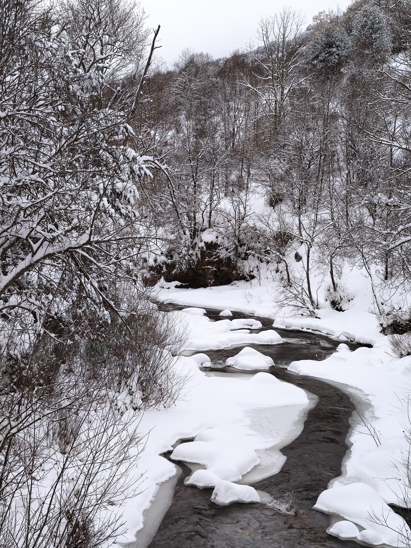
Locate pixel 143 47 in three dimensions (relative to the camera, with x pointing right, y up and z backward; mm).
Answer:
(-2895, 10655, -20439)

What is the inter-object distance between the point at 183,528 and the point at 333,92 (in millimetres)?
30734

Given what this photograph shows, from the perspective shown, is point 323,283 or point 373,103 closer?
point 373,103

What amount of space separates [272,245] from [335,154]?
872cm

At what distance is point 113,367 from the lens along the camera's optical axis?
8685 mm

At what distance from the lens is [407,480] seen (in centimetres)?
626

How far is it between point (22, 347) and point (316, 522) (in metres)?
5.40

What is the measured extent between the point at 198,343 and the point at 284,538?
10470mm

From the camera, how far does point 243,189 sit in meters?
30.5

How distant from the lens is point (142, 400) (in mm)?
8916

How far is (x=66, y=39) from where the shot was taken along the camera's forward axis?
12620 mm

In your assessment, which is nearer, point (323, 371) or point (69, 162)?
point (69, 162)

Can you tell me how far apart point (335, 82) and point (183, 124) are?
12913mm

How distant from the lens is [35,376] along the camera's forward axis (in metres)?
4.59

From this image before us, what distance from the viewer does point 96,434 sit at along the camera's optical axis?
410cm

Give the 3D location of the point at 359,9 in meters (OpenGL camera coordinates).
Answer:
(13.91, 23.89, -39.57)

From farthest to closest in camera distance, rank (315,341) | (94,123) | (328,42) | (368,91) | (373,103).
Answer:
(328,42)
(368,91)
(315,341)
(373,103)
(94,123)

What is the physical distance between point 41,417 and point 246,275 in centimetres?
2506

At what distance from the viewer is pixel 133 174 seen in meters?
8.16

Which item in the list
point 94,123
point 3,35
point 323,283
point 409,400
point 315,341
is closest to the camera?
point 3,35

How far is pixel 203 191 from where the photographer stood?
29700 mm

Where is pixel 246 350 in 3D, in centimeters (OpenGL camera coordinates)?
(133, -253, -1422)

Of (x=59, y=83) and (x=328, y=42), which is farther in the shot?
(x=328, y=42)
